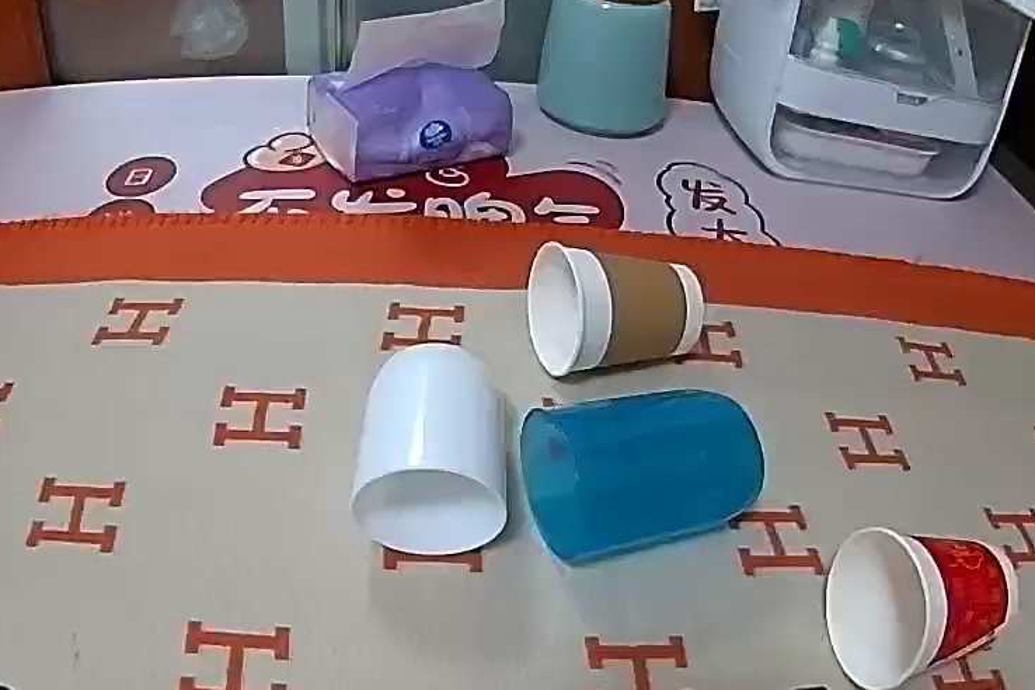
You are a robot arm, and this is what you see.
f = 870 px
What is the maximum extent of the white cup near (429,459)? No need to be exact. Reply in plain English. The maximum extent of the white cup near (429,459) is roughly 10 cm.
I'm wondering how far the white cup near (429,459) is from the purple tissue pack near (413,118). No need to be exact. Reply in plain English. The white cup near (429,459) lies at a distance from the purple tissue pack near (413,118) of about 34 cm.
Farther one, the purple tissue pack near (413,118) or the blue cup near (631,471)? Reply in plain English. Depth comparison of the purple tissue pack near (413,118) and the blue cup near (631,471): the farther is the purple tissue pack.
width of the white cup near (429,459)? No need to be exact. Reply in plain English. The white cup near (429,459) has a width of 6 cm.
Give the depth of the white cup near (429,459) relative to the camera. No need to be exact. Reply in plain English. From where the picture was taken, the white cup near (429,459) is about 35 cm away.
